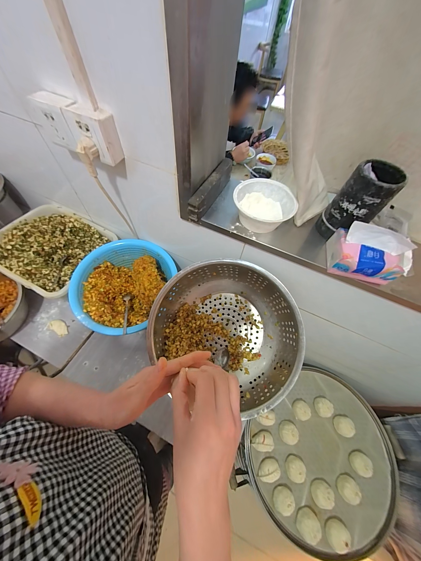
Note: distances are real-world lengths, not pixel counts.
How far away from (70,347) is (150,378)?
572mm

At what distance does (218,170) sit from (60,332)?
0.717m

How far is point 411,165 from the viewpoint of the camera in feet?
1.263

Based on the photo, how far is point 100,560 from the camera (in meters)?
0.211

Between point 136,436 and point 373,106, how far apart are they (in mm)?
868

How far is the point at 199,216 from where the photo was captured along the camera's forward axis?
467 mm

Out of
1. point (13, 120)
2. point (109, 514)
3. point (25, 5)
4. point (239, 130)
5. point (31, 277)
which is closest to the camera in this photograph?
point (109, 514)

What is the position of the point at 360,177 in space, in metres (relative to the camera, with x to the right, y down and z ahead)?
(0.282, -0.194, 0.369)

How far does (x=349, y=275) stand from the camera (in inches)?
16.39

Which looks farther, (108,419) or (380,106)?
(380,106)

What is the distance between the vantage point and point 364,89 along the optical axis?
0.372 meters

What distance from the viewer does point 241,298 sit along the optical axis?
24.34 inches

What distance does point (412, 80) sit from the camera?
314 mm

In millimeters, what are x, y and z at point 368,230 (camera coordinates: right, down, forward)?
(309, -97, 384)

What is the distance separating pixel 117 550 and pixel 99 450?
0.416 ft

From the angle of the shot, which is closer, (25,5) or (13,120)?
(25,5)

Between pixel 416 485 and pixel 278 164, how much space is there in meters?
1.724

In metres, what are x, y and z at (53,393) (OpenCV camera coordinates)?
(-0.235, 0.169, 0.295)

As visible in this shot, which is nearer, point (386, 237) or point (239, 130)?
point (386, 237)

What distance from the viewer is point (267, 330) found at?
588 mm

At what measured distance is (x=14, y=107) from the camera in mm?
491

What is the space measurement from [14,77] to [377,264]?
0.851 metres

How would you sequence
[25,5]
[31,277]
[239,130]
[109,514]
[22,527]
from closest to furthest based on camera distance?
[22,527], [109,514], [25,5], [31,277], [239,130]
